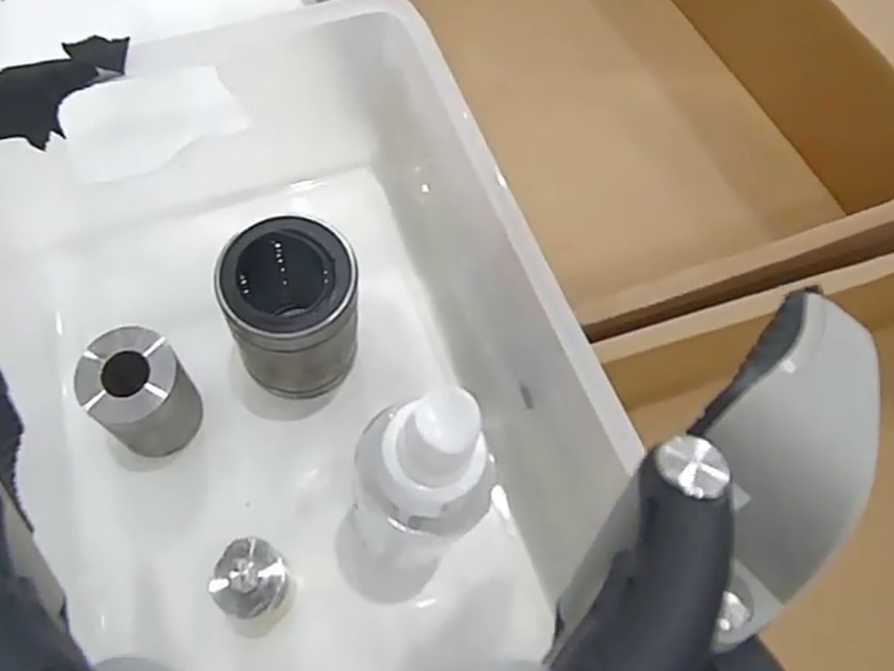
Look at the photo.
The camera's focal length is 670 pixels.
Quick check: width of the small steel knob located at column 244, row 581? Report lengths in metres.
0.026 metres

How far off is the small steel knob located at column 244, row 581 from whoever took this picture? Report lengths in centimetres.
21.3 centimetres

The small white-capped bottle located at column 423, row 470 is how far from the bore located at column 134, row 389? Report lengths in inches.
5.6 inches

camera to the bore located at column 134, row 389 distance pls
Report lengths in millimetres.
258 millimetres

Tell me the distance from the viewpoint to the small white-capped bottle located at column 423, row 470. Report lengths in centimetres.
15.7 centimetres

